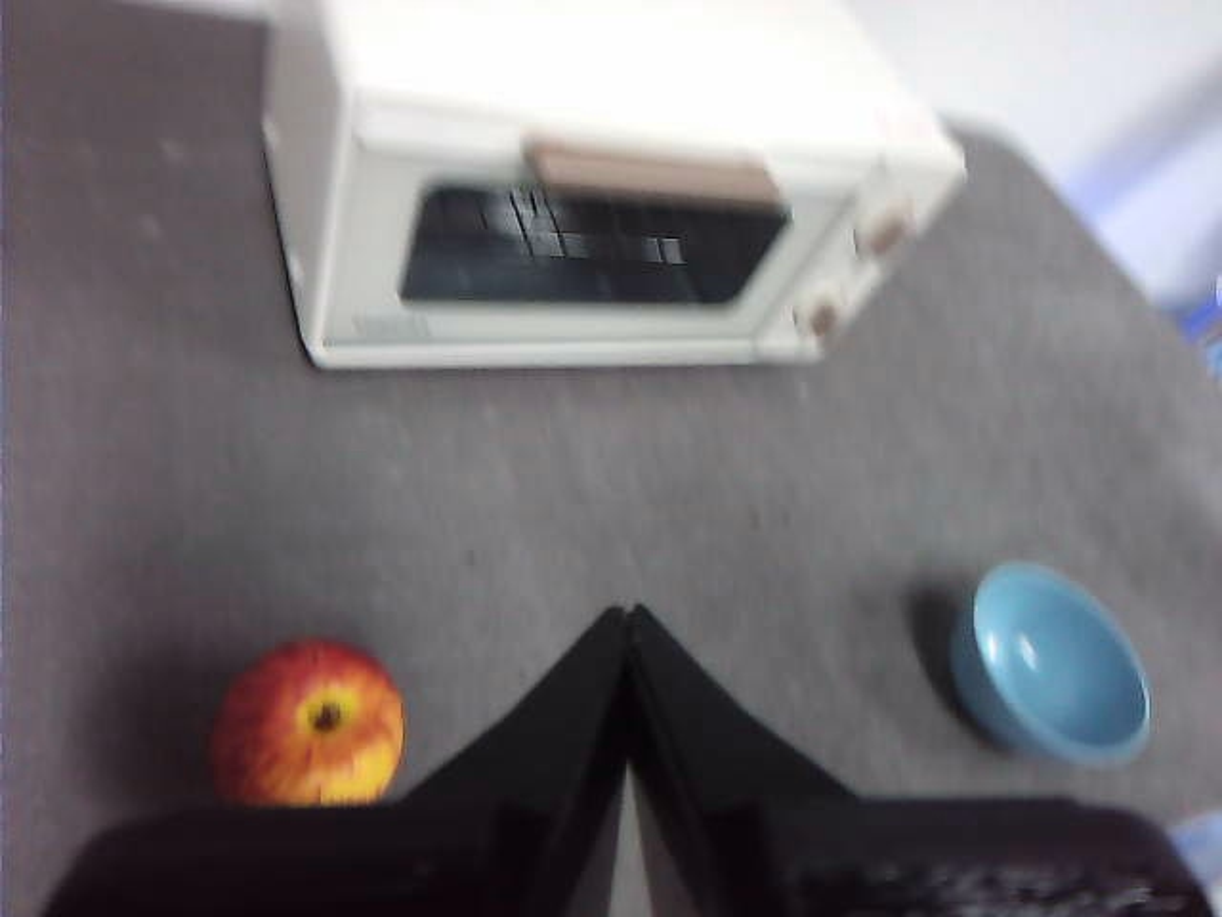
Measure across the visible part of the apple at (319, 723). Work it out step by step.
Actual size ≈ 7.0 cm
Edges: (216, 723), (403, 723)
Size in the image = 403 − 216 = 187 px
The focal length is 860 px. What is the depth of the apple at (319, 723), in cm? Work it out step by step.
Depth = focal length × actual size / size in the image = 860 × 7.0 / 187 = 32.2 cm
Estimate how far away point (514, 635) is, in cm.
45.6
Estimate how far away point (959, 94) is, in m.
1.094
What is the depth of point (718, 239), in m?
0.512
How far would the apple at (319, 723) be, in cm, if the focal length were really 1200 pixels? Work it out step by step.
Depth = focal length × actual size / size in the image = 1200 × 7.0 / 187 = 44.9 cm
